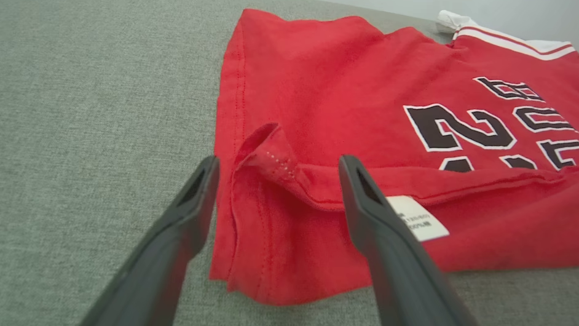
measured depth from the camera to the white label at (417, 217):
12.5 cm
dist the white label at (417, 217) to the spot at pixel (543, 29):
76.6 cm
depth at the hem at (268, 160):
11.7 cm
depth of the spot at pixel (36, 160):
14.3 cm
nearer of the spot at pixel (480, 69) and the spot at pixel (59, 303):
the spot at pixel (59, 303)
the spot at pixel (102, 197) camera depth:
14.1 cm
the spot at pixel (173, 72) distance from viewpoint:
19.9 cm
